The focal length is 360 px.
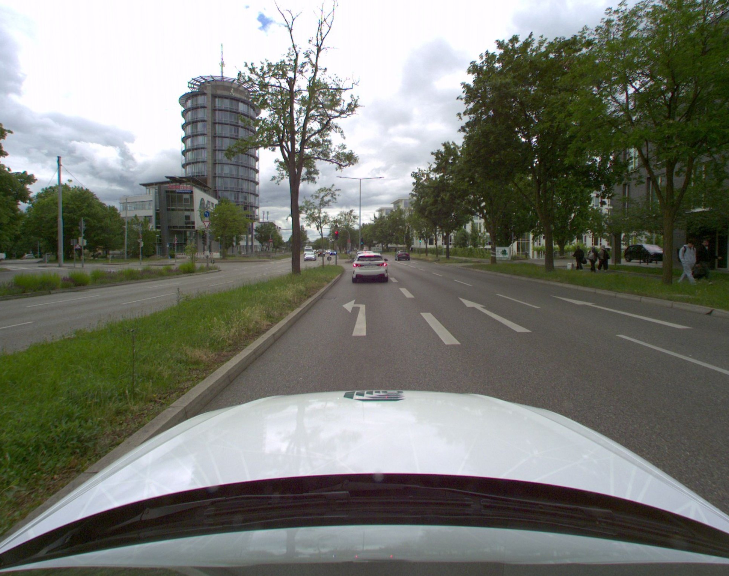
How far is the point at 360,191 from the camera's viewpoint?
48893 millimetres

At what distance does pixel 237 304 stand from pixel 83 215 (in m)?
65.6

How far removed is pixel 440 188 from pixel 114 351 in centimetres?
2610

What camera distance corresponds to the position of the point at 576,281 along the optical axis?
13.3 m

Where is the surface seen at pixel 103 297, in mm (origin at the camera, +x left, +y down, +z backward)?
(10058, 334, -14276)

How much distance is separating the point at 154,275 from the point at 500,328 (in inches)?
935

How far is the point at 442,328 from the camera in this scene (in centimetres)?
709

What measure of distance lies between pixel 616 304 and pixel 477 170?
990 cm

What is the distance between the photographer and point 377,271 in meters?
17.5

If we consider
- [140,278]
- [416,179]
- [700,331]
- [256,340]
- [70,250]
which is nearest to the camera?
[256,340]

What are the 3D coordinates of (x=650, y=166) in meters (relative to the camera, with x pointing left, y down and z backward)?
(-10.14, -4.25, -12.41)

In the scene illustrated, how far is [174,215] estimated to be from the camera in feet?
244

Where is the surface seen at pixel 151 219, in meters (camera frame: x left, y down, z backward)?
(44.03, -14.10, -74.89)

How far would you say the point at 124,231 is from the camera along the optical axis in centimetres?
5814

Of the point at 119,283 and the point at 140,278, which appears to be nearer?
the point at 119,283

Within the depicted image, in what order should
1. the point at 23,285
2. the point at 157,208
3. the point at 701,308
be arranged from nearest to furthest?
the point at 701,308, the point at 23,285, the point at 157,208

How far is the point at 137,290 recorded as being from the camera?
1688 centimetres

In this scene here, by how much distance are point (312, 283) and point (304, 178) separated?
6217 millimetres

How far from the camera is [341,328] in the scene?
291 inches

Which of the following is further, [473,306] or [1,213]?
[1,213]

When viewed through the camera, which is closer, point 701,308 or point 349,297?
point 701,308

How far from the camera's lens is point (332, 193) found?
27713mm

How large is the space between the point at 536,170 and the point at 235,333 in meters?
19.1
